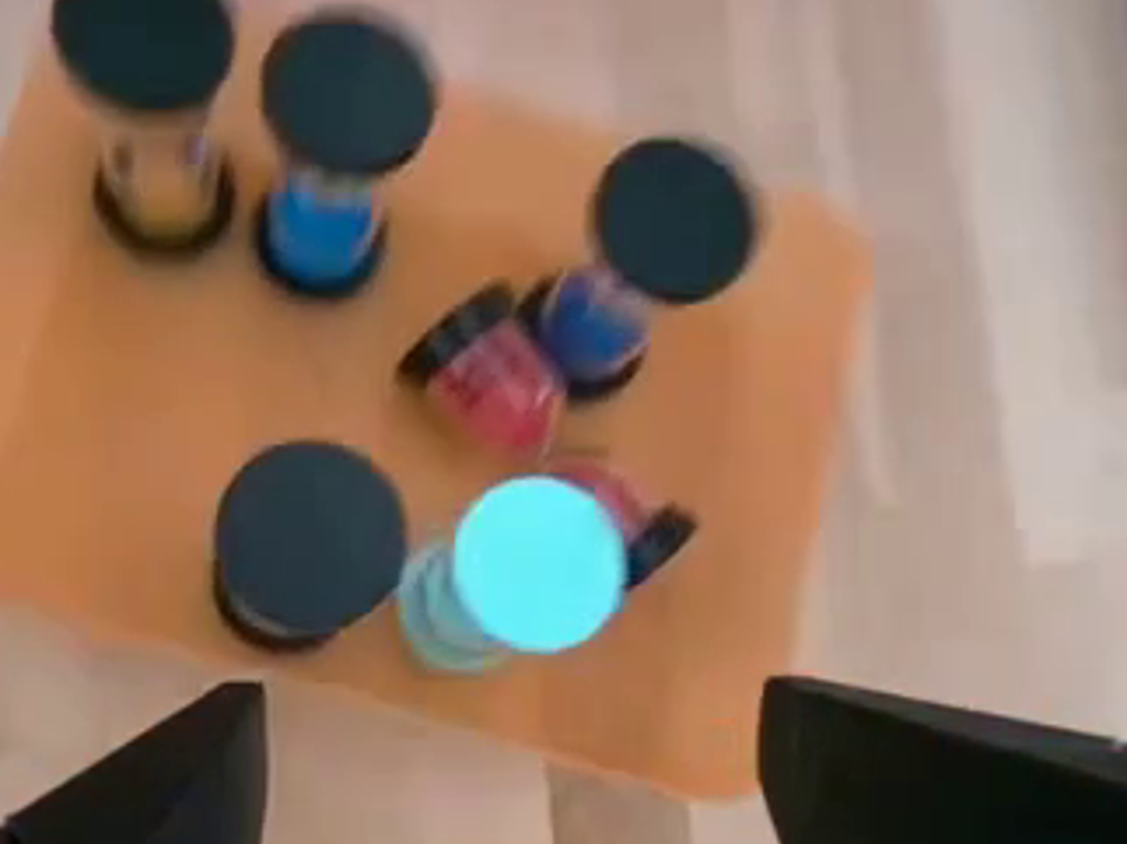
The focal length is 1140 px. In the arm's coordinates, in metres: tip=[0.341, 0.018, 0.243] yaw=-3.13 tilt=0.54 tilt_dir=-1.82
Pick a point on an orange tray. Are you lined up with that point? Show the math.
Orange tray: pixel (113, 372)
Going straight down, the gripper lands at: (330, 720)
Offset right in the picture ~ -0.074 m
Offset up in the picture ~ 0.111 m
Picture right, in the arm's axes = (cos(yaw), sin(yaw)) = (cos(-3.13), sin(-3.13)) = (-1.000, -0.012)
Picture up, in the arm's axes = (-sin(yaw), cos(yaw)) = (0.012, -1.000)
Move = offset right * picture right + offset up * picture up = -0.074 * (-1.000, -0.012) + 0.111 * (0.012, -1.000) = (0.075, -0.110) m
Target = tip + move = (0.341, 0.018) + (0.075, -0.110) = (0.416, -0.092) m
Distance to move = sqrt(0.075**2 + (-0.110)**2) = 0.133 m
Lined up (within 0.02 m)? 0.133 >= 0.02, so no
